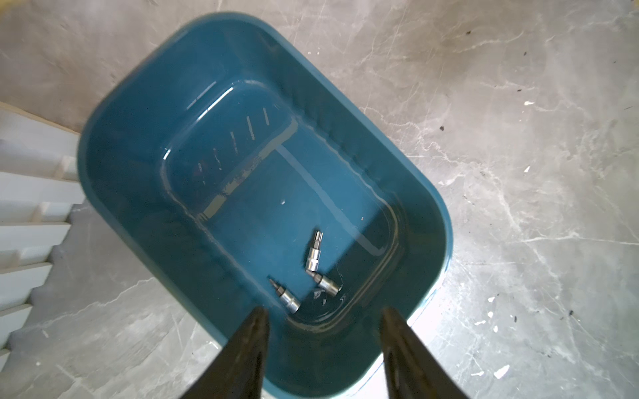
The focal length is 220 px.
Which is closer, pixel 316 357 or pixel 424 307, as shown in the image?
pixel 424 307

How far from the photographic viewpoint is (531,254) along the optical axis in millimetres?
225

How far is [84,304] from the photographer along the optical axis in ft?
0.650

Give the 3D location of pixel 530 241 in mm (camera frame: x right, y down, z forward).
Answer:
(213, 46, 226)

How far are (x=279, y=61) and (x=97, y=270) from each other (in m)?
0.237

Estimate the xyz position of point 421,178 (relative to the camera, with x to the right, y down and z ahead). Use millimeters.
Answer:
(70, -10, 155)

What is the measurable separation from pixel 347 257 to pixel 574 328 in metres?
0.235

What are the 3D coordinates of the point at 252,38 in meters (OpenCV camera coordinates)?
(-0.053, -0.112, 0.172)

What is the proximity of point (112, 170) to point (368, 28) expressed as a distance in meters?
0.262

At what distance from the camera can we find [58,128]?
0.167m

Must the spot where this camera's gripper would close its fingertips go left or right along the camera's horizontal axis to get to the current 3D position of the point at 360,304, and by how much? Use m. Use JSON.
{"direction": "right", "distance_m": 0.035}

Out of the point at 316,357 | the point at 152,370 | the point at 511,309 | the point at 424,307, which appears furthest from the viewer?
the point at 511,309

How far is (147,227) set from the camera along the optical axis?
157 millimetres

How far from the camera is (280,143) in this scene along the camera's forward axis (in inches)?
8.50

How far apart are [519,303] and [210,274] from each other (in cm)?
28.8

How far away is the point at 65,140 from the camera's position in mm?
174

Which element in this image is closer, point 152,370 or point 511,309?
point 152,370

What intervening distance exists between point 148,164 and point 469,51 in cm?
33.7

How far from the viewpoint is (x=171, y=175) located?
20.5 centimetres

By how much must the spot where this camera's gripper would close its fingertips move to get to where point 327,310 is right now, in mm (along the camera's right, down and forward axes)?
(6, 49, 108)

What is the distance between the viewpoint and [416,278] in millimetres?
165

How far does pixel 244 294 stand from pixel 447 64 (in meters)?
0.295

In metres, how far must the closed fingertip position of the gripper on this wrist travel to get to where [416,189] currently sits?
0.112

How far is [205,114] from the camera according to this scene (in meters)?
0.213

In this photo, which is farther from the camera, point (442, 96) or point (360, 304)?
point (442, 96)

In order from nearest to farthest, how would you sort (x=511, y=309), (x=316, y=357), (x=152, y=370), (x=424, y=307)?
(x=424, y=307)
(x=316, y=357)
(x=152, y=370)
(x=511, y=309)

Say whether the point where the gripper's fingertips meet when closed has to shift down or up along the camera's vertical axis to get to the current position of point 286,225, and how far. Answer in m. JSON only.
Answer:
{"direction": "up", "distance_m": 0.023}
